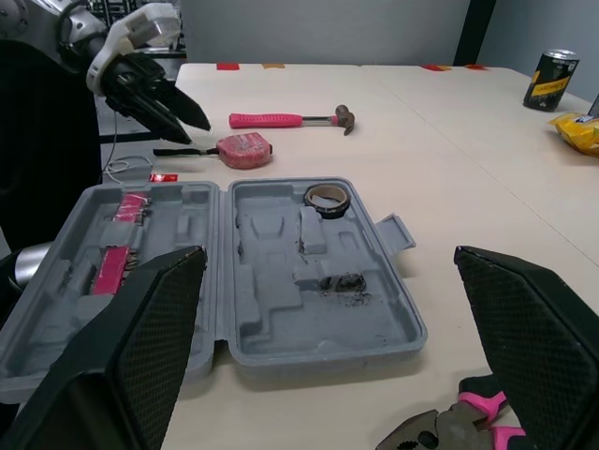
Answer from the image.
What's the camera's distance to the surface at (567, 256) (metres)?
Approx. 0.322 metres
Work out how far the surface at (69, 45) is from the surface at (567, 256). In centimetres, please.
Approx. 52.7 centimetres
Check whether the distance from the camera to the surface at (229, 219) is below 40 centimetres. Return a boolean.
True
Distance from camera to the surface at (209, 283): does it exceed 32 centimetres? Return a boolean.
False
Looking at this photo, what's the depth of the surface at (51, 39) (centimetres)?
Approx. 37.0 centimetres
